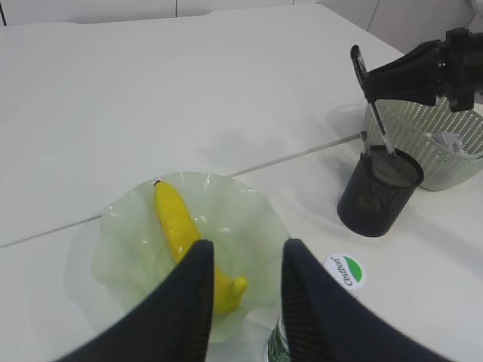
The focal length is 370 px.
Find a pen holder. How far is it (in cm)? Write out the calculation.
Position in the image: (370, 197)
Edges: (349, 228), (402, 151)
Apparent size = √((402 − 349)² + (228 − 151)²) = 93 px
Actual size ≈ 13.0 cm
Depth = focal length × actual size / apparent size = 370 × 13.0 / 93 = 51.7 cm
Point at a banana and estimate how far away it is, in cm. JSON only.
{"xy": [179, 230], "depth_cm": 43.9}
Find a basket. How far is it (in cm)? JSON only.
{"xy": [451, 173], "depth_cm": 58.0}
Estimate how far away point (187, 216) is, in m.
0.456
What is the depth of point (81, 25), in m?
0.885
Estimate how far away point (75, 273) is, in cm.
42.7
